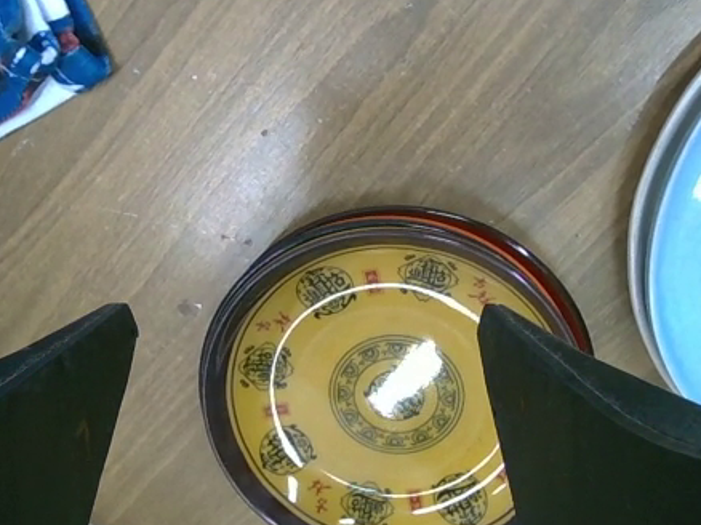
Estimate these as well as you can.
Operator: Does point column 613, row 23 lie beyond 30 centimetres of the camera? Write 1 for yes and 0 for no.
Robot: 0
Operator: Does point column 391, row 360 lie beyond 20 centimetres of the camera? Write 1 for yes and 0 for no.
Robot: 1
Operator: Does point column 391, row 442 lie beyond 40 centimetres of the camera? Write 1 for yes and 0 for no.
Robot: 0
